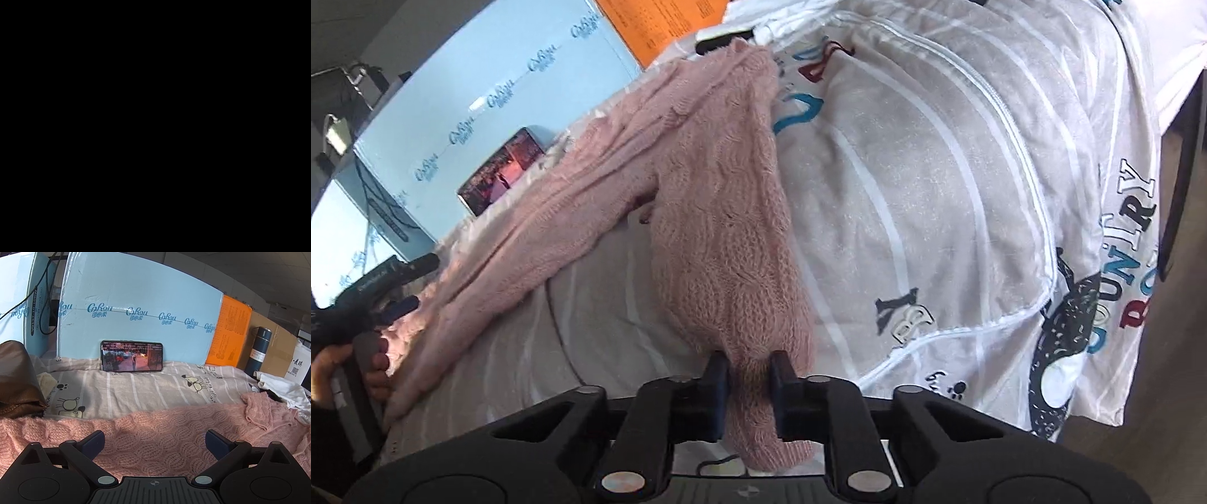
distance from the printed bed cover at <133, 392> to the dark blue flask at <258, 350> is roughly 562 millimeters
Compared with the printed bed cover at <133, 392>, the dark blue flask at <258, 350> is farther from the lens by 291 millimeters.
By my estimate, the phone at <132, 356> is 375 millimeters from the camera.
The image puts the spot at <273, 339> at a depth of 640 millimeters.
Measured from the camera, the spot at <40, 293> is 280 millimeters away.
When the spot at <41, 310> and the spot at <20, 364> are compared by camera distance, the farther is the spot at <41, 310>.
Between the spot at <235, 409> and the spot at <157, 472>, the one closer to the camera is the spot at <157, 472>.
From the lens, the spot at <172, 463> is about 149 millimeters away.
